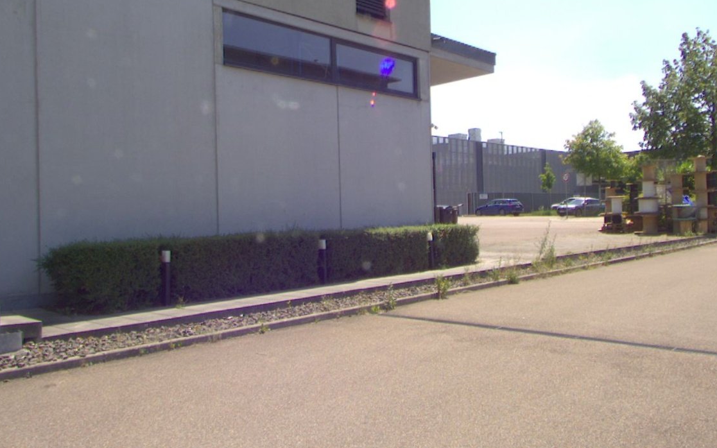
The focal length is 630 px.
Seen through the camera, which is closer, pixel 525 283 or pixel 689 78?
pixel 525 283

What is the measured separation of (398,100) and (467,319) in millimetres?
6866

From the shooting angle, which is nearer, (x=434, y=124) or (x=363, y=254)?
(x=363, y=254)

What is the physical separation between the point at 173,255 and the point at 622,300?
22.0 ft

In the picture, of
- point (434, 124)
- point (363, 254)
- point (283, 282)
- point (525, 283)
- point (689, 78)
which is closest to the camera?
point (283, 282)

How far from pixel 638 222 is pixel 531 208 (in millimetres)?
36729

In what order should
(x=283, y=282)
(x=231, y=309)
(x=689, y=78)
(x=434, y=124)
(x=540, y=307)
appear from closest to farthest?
(x=231, y=309)
(x=540, y=307)
(x=283, y=282)
(x=434, y=124)
(x=689, y=78)

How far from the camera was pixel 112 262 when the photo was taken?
8.04 metres

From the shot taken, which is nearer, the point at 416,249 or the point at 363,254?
the point at 363,254

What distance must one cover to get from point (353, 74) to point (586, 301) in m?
8.36

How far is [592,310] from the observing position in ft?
28.9

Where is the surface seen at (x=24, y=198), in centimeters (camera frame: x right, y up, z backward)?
(-452, 33, -844)

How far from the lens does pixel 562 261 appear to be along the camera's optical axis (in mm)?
14277

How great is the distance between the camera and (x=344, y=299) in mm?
9547

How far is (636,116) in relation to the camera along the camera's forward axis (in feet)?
123

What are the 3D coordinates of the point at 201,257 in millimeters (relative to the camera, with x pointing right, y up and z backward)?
(-2233, -458, -8966)

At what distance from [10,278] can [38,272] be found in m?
0.35

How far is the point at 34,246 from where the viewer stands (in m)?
8.51

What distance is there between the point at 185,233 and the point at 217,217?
0.67m

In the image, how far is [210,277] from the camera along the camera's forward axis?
9.11 meters

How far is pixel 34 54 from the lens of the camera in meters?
8.51

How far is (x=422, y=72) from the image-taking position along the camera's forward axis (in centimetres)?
1463

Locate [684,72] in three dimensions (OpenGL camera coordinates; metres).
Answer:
(18.40, 8.22, -35.73)
